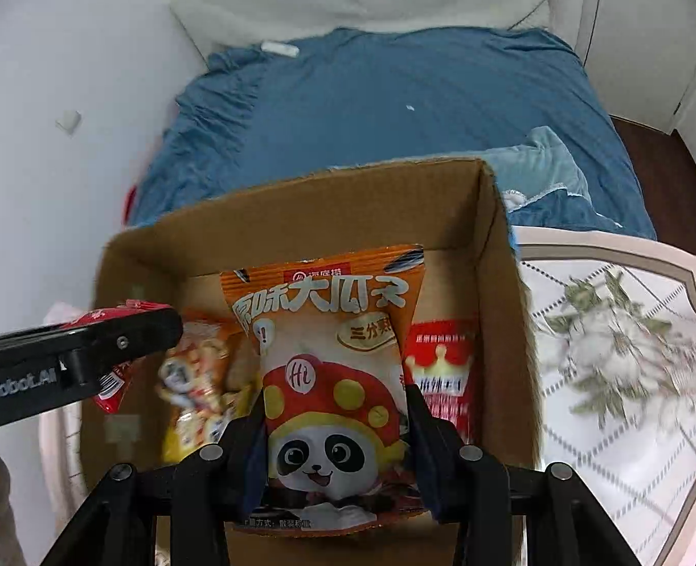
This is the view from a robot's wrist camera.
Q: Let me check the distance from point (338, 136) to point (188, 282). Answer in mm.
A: 648
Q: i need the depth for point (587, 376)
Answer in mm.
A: 184
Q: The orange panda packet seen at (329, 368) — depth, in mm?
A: 99
